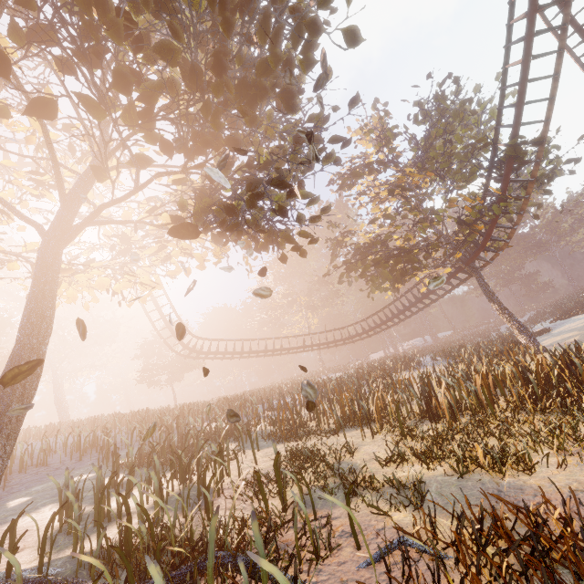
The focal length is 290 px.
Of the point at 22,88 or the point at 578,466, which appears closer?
the point at 578,466

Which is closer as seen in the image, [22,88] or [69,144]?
[22,88]

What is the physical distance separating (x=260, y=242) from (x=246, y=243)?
1.39 ft

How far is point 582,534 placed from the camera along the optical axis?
2578mm

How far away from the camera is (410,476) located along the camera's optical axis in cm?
533

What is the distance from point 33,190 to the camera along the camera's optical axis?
791 centimetres

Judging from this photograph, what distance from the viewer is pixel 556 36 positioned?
2038 cm

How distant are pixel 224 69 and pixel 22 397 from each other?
5.75 metres

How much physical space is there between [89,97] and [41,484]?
35.8 ft

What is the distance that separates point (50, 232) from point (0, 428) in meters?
3.39

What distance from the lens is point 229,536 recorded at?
13.8 ft

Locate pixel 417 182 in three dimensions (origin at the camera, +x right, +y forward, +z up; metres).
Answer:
(6.78, 15.79, 5.95)

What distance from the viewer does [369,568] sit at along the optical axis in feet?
10.5

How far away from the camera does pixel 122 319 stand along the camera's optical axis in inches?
2162

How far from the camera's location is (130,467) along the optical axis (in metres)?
7.44

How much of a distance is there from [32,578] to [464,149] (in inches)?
930

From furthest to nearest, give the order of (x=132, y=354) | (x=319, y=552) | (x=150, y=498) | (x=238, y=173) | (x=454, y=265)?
(x=132, y=354), (x=454, y=265), (x=238, y=173), (x=150, y=498), (x=319, y=552)

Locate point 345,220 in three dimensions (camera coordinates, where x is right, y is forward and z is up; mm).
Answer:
(12911, 70625, 17325)

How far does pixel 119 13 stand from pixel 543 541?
8.25 metres

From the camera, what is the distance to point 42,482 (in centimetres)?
916

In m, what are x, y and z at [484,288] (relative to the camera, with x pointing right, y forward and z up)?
(13.22, 20.00, 0.22)

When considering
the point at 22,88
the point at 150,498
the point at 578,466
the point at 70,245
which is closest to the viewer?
the point at 578,466
